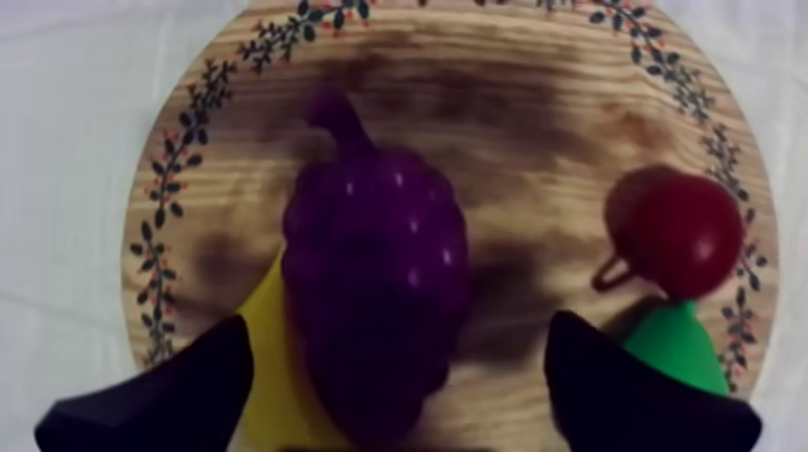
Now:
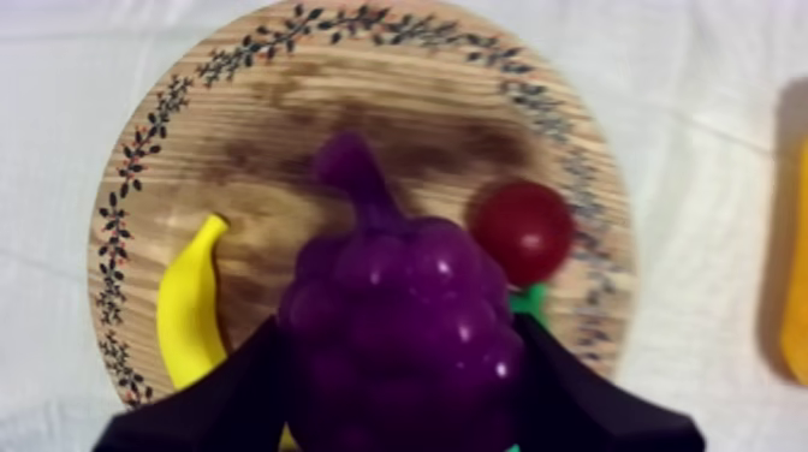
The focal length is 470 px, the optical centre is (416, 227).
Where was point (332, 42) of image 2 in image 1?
[419, 3]
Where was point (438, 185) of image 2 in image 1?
[572, 178]
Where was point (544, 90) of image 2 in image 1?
[679, 58]
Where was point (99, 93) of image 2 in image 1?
[109, 95]
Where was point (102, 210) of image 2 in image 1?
[134, 247]
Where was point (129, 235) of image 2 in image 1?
[174, 275]
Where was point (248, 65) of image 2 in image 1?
[309, 39]
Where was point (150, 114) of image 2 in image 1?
[182, 115]
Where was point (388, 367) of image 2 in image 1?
moved
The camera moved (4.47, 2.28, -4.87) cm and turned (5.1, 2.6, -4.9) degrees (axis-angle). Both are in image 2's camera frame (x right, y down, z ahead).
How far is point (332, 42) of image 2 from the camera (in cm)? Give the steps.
Match in image 1: (419, 3)
Lens distortion: too large to triangulate
Depth by eye ≈ 23.0 cm
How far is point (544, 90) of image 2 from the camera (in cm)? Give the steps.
Match in image 1: (679, 58)
Lens distortion: too large to triangulate
Depth by eye ≈ 22.8 cm
